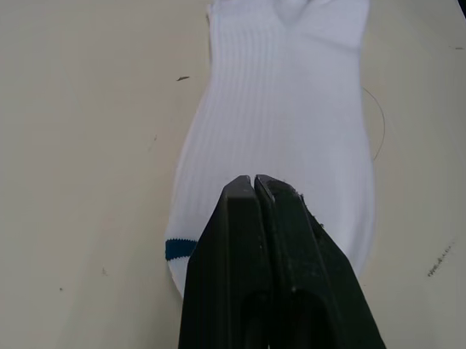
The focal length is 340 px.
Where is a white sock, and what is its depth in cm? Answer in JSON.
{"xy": [279, 116], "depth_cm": 16.7}
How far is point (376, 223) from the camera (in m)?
0.133
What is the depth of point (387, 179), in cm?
14.4
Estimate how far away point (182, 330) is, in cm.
5.5
